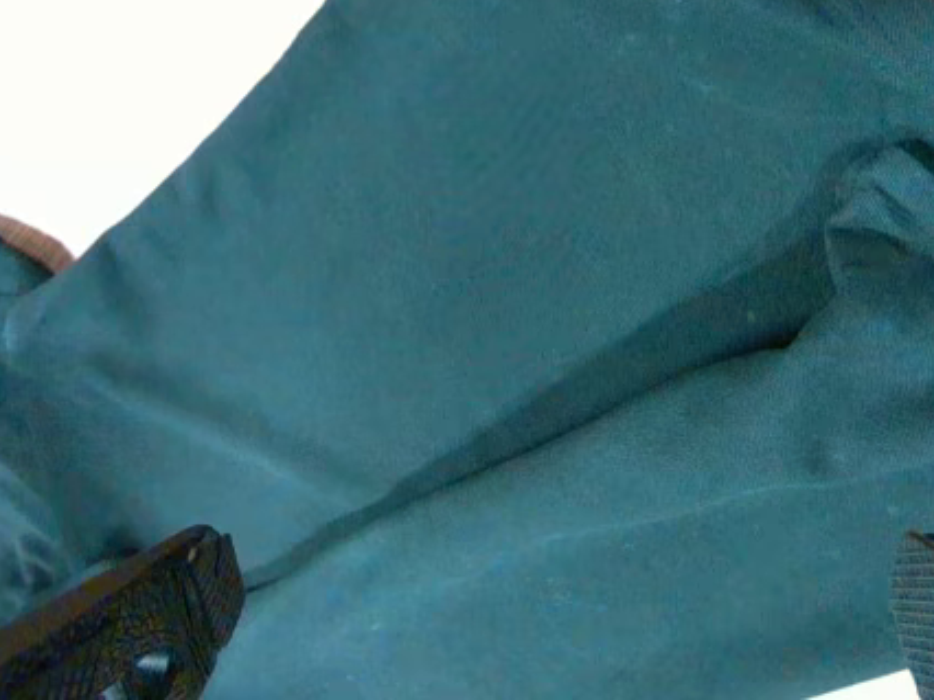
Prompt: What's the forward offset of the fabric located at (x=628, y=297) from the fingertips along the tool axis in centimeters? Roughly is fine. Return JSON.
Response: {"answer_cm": 15}

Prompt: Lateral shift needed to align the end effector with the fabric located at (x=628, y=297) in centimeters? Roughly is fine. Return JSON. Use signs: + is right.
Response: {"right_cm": 2}

